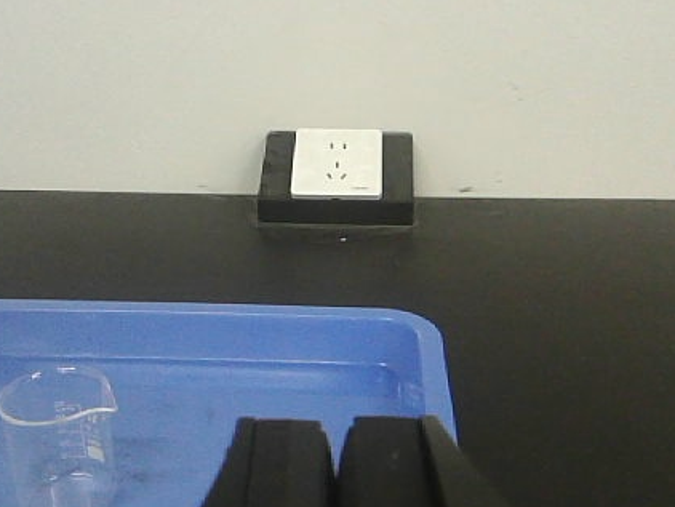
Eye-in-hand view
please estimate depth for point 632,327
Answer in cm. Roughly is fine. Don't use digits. fifty-five centimetres
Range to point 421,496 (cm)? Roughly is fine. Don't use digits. ten centimetres
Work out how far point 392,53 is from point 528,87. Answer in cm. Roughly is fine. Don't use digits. fourteen centimetres
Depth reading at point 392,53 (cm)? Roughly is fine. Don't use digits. seventy-seven centimetres
